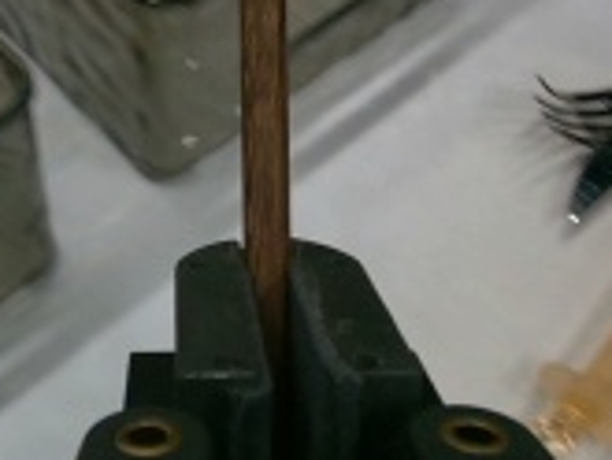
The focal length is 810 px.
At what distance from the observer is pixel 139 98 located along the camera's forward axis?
21.3cm

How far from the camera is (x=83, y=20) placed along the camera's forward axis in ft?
0.684

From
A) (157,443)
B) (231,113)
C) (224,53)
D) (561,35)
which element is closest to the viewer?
(157,443)

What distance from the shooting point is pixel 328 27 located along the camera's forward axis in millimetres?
245

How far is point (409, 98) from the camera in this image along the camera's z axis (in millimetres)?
275

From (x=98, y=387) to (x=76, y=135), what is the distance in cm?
8.3

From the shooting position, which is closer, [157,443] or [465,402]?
[157,443]

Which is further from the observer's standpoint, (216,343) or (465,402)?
(465,402)

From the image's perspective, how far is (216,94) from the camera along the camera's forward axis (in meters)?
0.224

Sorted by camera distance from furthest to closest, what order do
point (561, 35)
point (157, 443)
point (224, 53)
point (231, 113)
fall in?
point (561, 35), point (231, 113), point (224, 53), point (157, 443)

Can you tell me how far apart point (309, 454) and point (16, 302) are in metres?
0.157

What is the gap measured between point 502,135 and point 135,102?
12.3 centimetres

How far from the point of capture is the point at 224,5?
0.190 m

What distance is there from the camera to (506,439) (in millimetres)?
72

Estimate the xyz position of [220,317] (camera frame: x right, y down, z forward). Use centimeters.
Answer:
(-0.9, 0.9, 8.6)

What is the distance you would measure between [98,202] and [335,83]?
0.294 ft

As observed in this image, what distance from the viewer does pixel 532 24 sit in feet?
0.984

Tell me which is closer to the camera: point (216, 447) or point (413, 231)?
point (216, 447)

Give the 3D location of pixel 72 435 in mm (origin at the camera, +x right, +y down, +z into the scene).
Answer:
(-61, 54, 202)

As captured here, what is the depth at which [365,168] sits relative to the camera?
25.9 centimetres

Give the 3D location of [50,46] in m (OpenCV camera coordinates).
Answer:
(-0.078, -0.056, 0.238)

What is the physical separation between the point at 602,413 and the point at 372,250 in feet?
0.246
